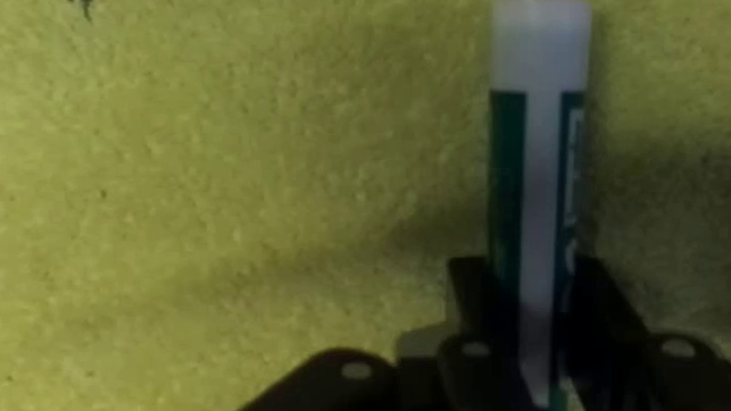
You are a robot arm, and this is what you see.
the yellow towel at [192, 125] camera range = 18 cm
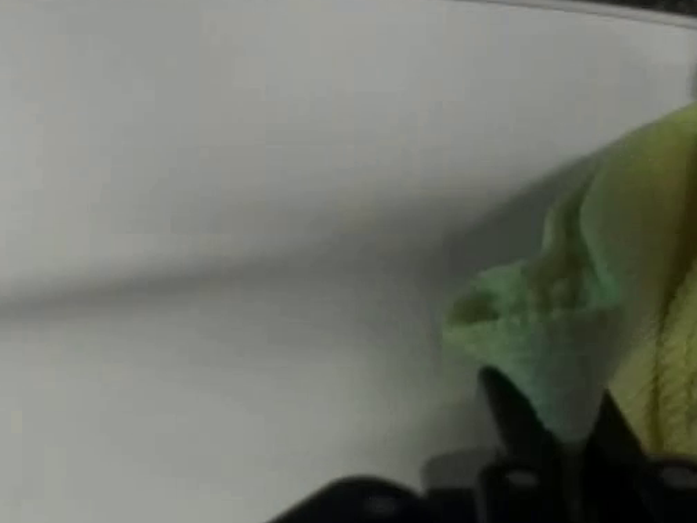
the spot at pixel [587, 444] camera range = 14 cm
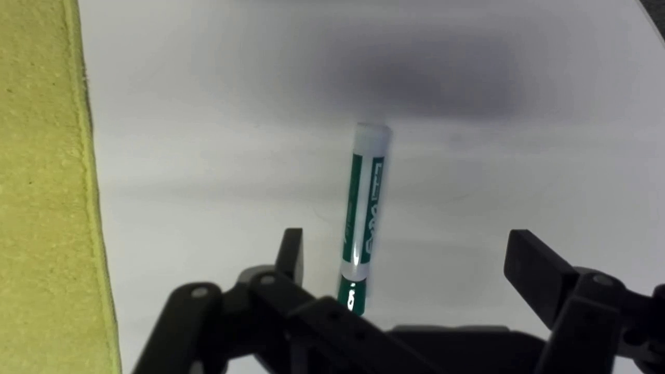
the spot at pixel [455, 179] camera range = 24 cm
